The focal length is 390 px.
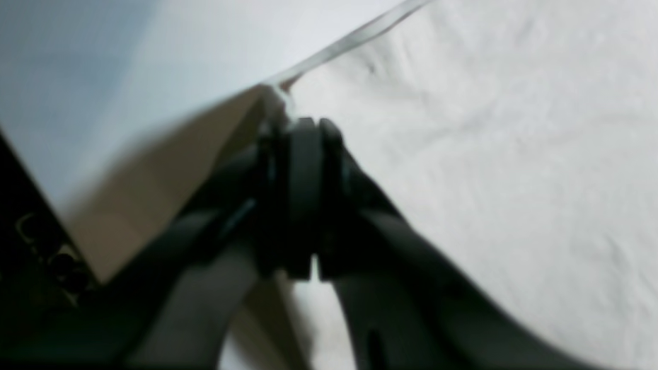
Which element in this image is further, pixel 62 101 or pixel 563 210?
pixel 563 210

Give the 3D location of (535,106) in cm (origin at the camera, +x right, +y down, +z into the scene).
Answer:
(11.2, -4.3, 22.1)

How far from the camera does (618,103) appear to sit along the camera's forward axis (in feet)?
0.84

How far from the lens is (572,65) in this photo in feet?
0.78

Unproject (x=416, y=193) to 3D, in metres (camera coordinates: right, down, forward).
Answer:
(0.039, 0.004, 0.180)

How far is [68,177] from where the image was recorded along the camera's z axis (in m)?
0.12

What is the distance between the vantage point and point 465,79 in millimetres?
199

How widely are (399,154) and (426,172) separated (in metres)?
0.02

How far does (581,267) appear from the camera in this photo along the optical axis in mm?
228

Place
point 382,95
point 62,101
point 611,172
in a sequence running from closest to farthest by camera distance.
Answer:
1. point 62,101
2. point 382,95
3. point 611,172

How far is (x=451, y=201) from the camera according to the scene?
188 mm

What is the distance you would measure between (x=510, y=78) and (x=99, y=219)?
20.7 centimetres

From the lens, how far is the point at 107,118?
12.4 cm

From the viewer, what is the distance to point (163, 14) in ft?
0.44

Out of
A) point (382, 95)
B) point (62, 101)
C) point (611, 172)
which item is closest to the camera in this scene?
point (62, 101)

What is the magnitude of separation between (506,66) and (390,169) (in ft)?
0.31

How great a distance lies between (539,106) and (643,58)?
0.378 feet

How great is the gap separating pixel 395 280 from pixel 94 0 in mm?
135

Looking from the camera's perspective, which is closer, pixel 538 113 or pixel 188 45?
pixel 188 45

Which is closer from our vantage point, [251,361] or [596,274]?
[251,361]

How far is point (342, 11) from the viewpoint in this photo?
0.17 m

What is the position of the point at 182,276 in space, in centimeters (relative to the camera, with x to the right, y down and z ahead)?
(-2.4, 1.5, 6.2)

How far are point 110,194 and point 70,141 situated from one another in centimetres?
2.2
